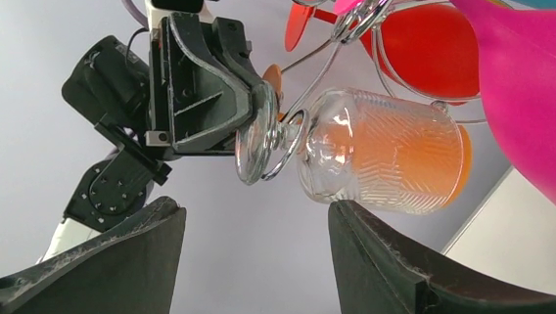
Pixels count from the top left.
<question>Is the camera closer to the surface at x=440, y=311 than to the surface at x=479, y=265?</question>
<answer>yes</answer>
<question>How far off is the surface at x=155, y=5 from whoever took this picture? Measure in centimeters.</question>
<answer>around 31.7 cm</answer>
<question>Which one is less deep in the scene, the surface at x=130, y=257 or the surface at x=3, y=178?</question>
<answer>the surface at x=130, y=257</answer>
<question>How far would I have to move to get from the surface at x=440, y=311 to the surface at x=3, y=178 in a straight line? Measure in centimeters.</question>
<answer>around 66.5 cm</answer>
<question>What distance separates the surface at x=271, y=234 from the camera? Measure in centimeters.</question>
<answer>around 64.1 cm</answer>
